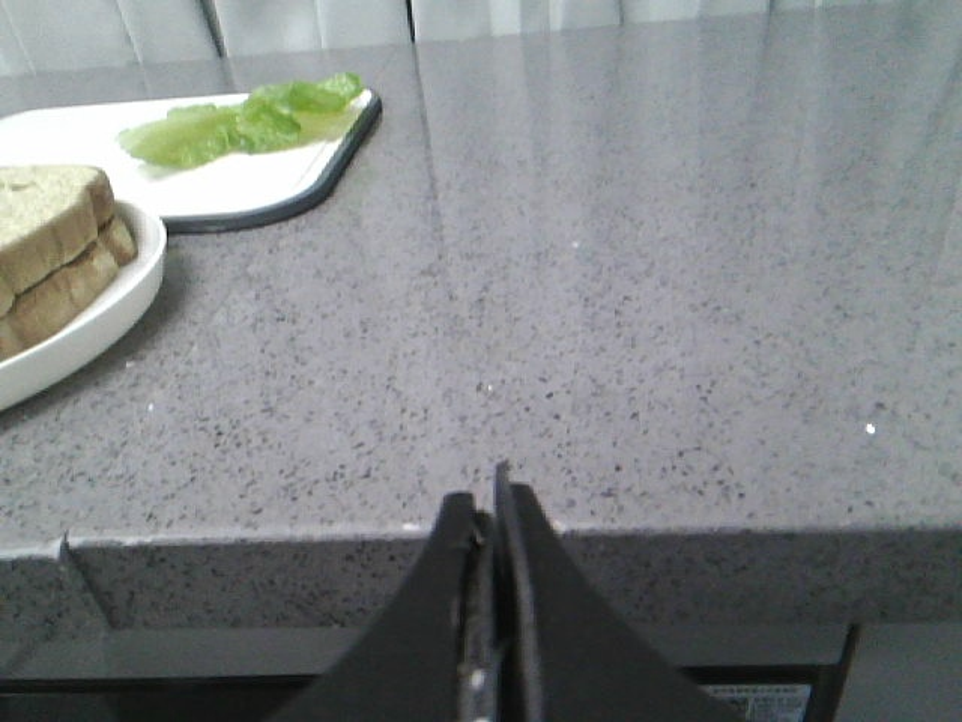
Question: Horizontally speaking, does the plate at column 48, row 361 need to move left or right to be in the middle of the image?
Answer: Right.

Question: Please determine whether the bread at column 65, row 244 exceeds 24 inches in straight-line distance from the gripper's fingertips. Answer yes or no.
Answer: No.

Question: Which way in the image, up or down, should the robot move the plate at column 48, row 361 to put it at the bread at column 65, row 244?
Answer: Up.

